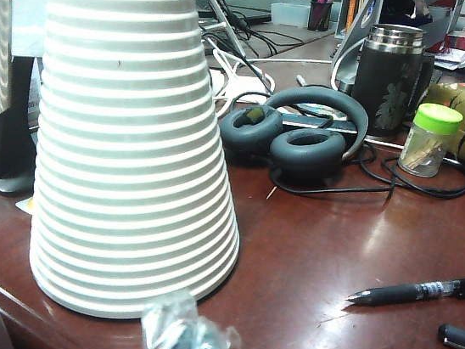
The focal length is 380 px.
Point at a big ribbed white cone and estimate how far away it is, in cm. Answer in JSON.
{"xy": [128, 151], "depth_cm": 23.3}
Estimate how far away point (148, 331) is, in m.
0.261
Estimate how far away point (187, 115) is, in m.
0.245
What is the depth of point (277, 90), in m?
0.771
